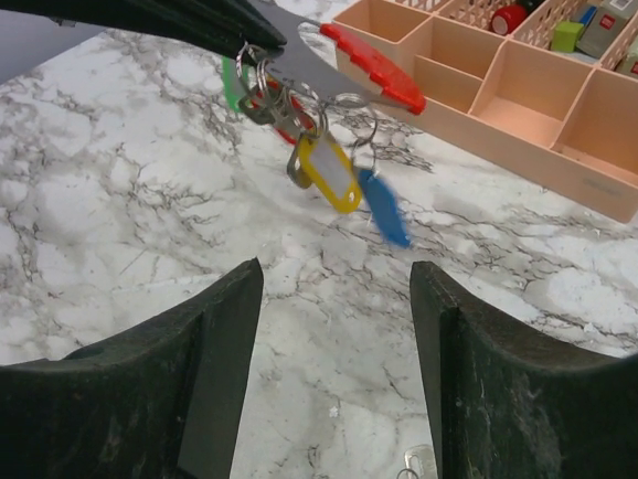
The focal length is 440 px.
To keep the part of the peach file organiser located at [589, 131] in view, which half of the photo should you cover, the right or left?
left
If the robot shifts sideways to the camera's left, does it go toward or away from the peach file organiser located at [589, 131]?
away from
